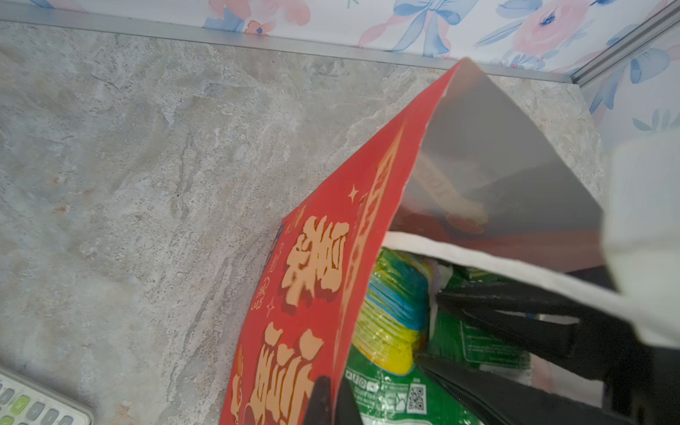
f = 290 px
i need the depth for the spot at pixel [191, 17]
38.6cm
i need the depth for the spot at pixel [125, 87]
32.6cm
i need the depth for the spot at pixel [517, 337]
14.7cm
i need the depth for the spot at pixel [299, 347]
11.6cm
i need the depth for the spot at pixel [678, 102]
59.8cm
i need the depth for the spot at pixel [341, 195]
14.0cm
